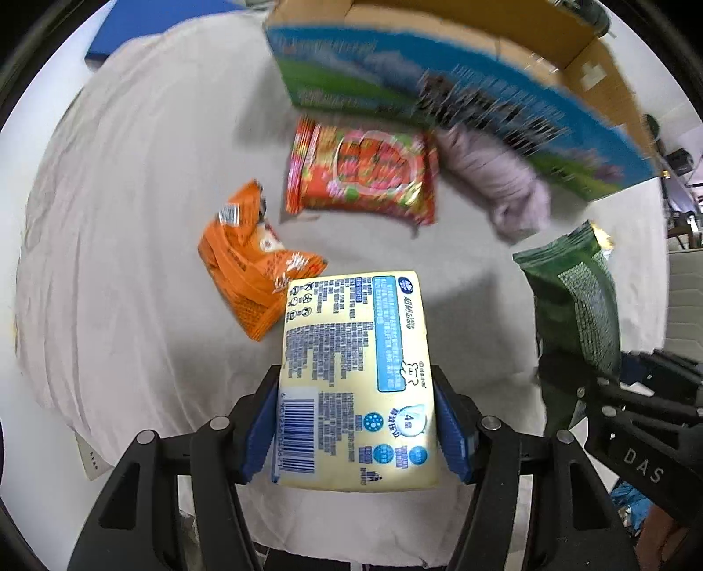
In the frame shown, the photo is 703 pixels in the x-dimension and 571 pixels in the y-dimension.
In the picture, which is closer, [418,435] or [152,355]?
[418,435]

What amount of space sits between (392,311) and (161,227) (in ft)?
0.554

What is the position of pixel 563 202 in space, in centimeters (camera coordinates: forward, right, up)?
(16.5, 17.5, 8.0)

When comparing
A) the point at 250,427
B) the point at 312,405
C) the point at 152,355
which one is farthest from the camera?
the point at 152,355

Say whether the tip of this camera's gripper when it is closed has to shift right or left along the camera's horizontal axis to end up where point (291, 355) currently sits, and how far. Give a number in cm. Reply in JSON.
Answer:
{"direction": "left", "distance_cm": 2.4}

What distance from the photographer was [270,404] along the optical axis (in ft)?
0.301

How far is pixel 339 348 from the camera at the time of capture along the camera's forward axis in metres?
0.098

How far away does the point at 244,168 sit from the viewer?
0.156 m

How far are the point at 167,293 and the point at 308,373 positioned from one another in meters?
0.123

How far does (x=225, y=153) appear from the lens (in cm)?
15.6

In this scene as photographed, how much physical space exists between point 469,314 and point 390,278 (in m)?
0.078

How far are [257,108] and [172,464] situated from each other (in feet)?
0.732

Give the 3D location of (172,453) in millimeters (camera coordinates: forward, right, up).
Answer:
(62, -60, -51)

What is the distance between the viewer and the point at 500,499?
0.045 m

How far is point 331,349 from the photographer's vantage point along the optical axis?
9.9 centimetres

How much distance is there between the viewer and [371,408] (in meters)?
0.092

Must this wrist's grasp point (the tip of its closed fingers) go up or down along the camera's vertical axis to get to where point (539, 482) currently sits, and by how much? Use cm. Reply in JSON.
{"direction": "down", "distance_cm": 2.4}

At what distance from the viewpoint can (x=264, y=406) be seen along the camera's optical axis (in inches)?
3.41

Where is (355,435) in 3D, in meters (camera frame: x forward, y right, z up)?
(0.091, 0.000, -0.051)

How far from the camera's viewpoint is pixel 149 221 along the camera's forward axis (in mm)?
149

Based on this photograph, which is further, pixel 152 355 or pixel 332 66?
pixel 152 355

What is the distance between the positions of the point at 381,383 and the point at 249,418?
4.8cm

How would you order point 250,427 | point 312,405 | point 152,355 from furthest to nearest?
point 152,355
point 312,405
point 250,427

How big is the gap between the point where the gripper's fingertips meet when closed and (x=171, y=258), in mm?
140

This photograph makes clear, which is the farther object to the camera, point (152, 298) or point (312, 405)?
point (152, 298)

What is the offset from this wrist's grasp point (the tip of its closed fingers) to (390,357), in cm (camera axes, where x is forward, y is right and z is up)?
(-3.5, 1.3, 1.3)

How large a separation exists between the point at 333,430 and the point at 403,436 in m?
0.026
